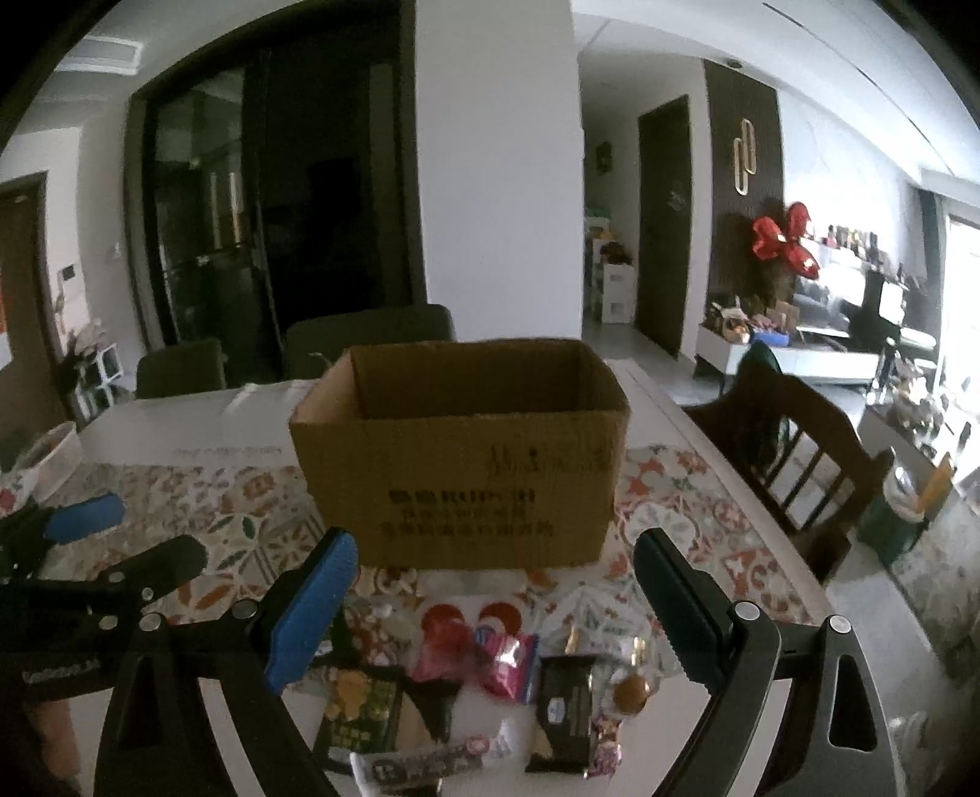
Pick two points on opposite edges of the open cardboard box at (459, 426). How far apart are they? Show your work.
Physical span ≈ 20.6 cm
Edge pixels: (459, 342), (459, 569)
Span in pixels = 569 - 342 = 227 px
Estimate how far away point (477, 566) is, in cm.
30.3
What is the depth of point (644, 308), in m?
3.20
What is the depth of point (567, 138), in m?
1.09
